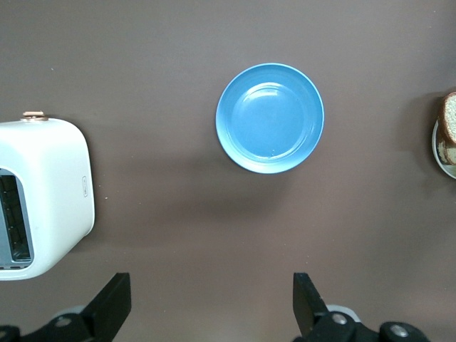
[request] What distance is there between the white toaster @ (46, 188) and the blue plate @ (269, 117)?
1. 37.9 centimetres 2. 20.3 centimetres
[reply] 1.
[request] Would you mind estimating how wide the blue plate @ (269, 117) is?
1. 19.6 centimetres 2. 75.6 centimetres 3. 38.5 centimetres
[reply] 1.
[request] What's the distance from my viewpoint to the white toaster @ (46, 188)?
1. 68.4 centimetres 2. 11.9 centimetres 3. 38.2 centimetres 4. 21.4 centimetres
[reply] 3.
